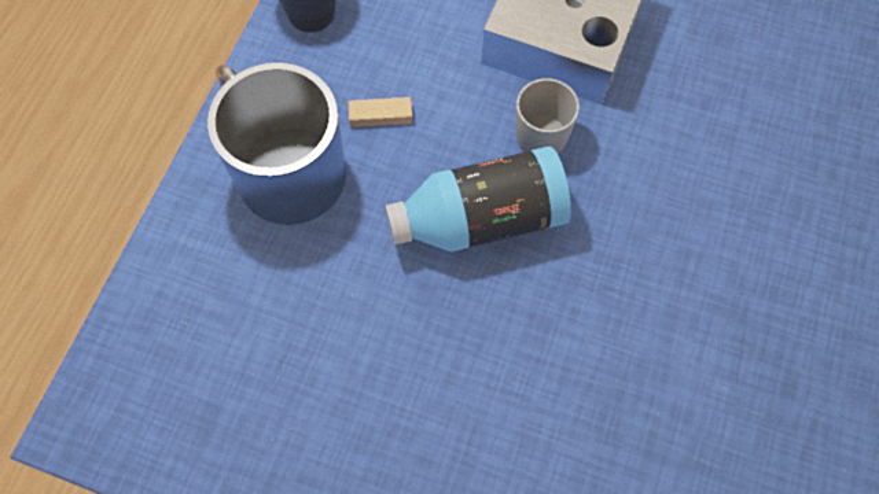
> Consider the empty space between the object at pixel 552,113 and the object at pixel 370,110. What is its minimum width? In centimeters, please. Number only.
8.3
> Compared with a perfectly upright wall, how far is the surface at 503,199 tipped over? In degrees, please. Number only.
64
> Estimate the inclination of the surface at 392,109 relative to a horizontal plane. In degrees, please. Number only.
1
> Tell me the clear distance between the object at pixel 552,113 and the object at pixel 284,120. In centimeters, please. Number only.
13.5
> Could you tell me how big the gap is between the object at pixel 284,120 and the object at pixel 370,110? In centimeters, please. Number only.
1.9
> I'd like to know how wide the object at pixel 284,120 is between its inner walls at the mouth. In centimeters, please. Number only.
8.1
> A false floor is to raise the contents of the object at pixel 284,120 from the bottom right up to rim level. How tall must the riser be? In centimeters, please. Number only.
8.3
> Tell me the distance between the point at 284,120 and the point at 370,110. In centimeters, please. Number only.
6.8
